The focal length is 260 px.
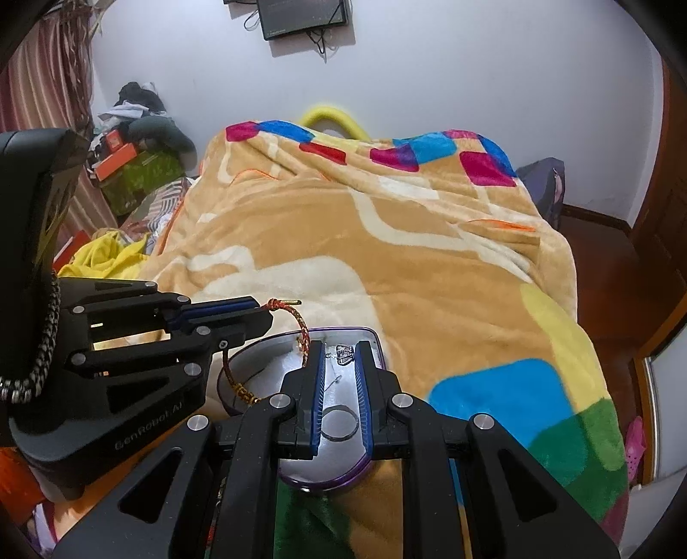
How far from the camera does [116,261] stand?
0.45 m

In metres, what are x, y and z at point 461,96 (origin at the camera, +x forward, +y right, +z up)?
(0.893, 0.587, 0.869)

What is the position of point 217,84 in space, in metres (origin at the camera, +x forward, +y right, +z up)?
(1.050, -0.651, 1.104)

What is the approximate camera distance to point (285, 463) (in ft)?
0.33

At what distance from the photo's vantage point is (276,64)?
0.95m

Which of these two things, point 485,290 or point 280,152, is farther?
point 280,152

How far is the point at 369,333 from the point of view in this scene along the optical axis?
0.16 m

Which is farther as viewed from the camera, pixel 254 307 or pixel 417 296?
pixel 417 296

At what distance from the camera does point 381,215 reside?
0.27 metres

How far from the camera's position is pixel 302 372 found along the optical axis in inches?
3.81

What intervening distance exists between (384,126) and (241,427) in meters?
1.36

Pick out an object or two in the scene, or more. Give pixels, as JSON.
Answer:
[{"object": "ring", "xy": [339, 424]}, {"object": "bracelet", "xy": [303, 331]}, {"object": "tin", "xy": [374, 336]}]

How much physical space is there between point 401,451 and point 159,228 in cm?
73.5

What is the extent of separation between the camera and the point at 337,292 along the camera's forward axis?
0.22m

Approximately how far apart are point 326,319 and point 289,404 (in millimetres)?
130

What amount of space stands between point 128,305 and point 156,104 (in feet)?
5.94

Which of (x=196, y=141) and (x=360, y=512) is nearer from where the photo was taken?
(x=360, y=512)

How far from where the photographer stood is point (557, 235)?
0.30 m
